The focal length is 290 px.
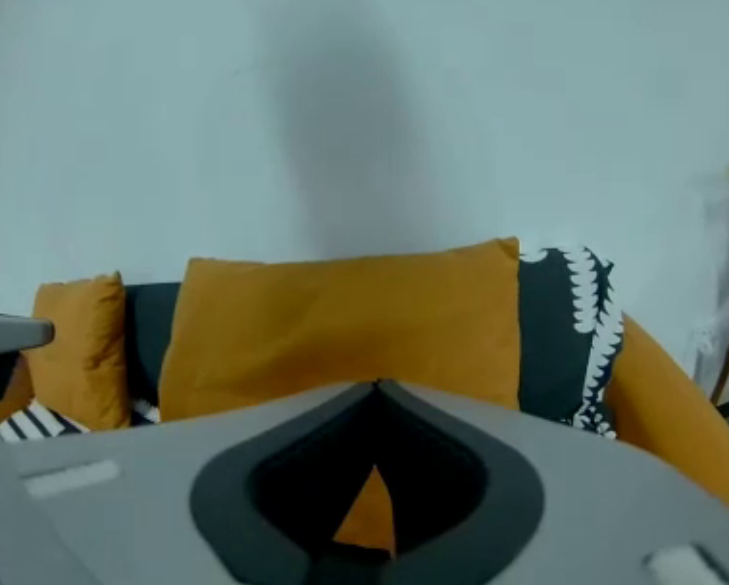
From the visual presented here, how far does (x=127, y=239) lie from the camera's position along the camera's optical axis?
611 millimetres

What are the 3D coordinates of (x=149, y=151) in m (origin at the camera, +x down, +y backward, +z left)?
(-0.276, -0.490, 0.458)

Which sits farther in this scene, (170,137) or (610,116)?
(170,137)

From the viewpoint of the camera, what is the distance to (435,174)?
1.301 ft

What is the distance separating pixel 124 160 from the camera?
51.6 centimetres

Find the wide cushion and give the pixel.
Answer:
(345,328)

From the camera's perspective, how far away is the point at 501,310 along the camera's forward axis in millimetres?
295

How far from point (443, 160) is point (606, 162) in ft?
0.834

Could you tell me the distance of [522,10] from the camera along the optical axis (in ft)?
0.832

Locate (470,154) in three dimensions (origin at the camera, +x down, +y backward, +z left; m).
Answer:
(-0.195, -0.372, -0.152)

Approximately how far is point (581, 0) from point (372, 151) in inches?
15.54

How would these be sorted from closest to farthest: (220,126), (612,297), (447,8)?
(447,8), (612,297), (220,126)

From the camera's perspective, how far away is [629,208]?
13.53 inches

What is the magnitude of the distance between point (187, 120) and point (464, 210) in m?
0.524

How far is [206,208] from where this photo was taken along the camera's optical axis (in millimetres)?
516

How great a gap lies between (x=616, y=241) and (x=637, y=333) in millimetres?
151

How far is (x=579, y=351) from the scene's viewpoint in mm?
368

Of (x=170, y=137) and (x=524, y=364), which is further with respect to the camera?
(x=170, y=137)
